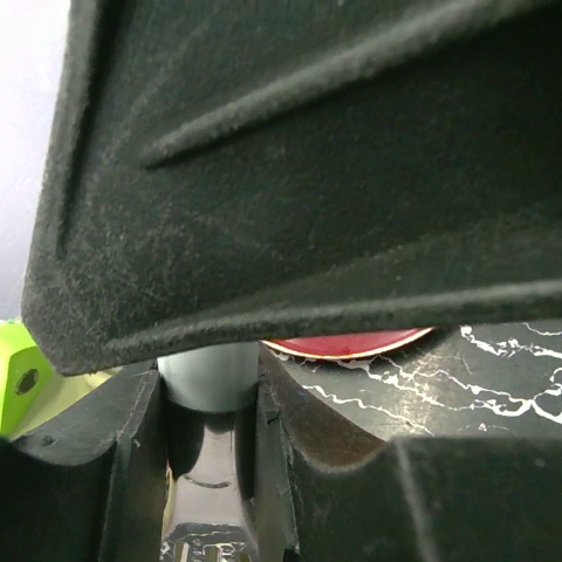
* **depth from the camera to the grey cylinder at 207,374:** 106 mm.
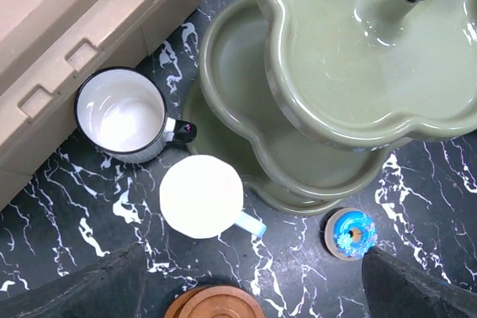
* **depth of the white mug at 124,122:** 367 mm.
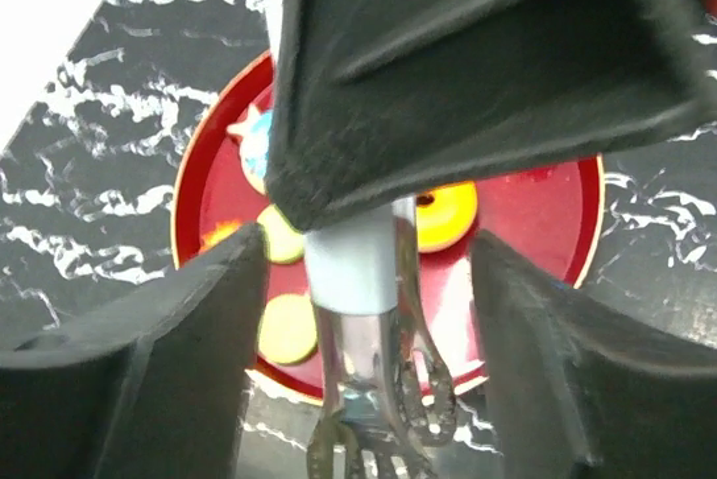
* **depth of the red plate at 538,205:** 387 mm.
